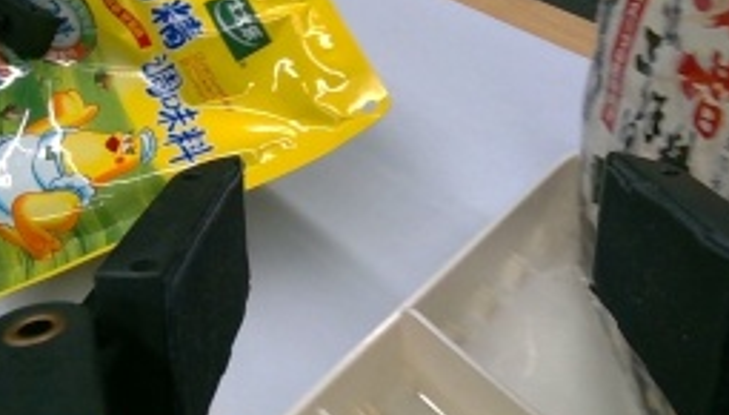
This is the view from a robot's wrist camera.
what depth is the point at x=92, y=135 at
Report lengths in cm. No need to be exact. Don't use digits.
Twenty-eight centimetres.
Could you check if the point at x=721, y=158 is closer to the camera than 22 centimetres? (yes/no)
Yes.
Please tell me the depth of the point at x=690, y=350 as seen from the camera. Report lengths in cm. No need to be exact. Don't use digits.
Eight centimetres.
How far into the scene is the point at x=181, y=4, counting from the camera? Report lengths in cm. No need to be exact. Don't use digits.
Twenty-eight centimetres.
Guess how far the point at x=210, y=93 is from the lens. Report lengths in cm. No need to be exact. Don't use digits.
Twenty-eight centimetres.
